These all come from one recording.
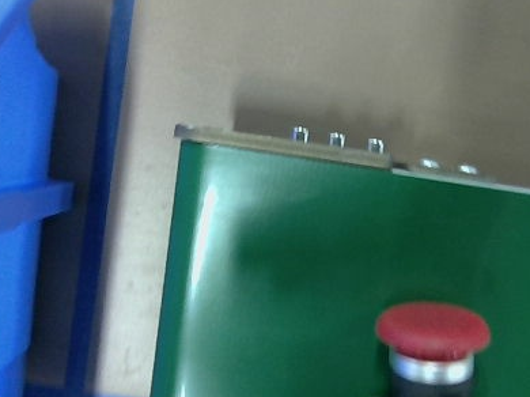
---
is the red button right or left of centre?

right

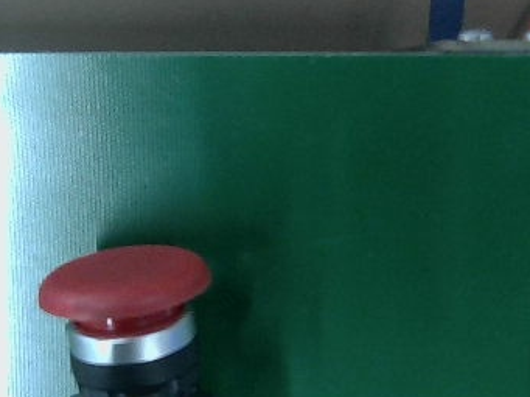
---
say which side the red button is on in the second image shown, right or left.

left

